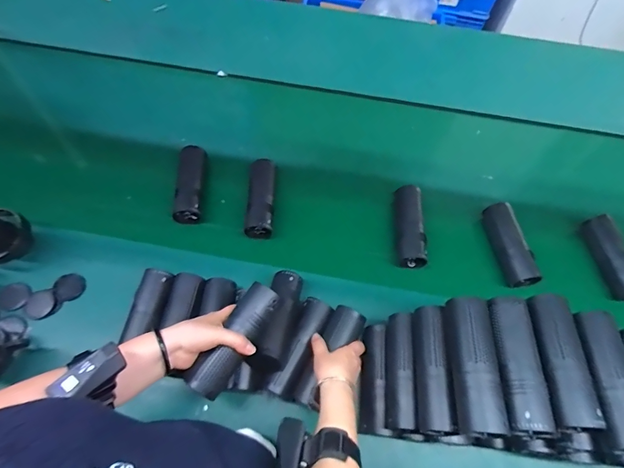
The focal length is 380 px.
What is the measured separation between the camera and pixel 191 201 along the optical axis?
0.737 m

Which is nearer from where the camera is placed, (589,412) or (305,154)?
(589,412)

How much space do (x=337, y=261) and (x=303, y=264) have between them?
8.1cm

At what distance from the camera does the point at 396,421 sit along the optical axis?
52.1 cm

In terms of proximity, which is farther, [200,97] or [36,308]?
[200,97]

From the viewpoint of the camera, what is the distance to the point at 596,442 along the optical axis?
0.459 m

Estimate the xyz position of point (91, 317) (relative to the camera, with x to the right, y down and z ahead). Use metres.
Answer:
(-0.393, 0.149, 0.678)

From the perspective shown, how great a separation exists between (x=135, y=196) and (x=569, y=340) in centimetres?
104.2

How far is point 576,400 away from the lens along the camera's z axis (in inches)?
17.51

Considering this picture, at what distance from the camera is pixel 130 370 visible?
17.15 inches

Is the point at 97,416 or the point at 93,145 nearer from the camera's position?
the point at 97,416

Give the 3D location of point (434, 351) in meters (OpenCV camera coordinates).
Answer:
(0.164, 0.158, 0.509)

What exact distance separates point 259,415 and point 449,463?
1.002 feet

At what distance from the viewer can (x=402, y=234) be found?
2.439ft

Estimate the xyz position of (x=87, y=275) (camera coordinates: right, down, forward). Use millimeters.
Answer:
(-417, 77, 706)

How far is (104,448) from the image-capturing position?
25.1cm

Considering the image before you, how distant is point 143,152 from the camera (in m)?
1.039

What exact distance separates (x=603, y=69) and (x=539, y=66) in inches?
6.93

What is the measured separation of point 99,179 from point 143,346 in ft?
2.457

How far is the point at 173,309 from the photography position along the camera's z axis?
2.100ft

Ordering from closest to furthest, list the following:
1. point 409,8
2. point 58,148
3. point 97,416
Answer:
point 97,416 → point 58,148 → point 409,8

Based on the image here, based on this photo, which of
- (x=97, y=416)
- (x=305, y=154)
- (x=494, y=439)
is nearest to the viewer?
(x=97, y=416)

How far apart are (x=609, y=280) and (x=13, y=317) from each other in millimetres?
1088
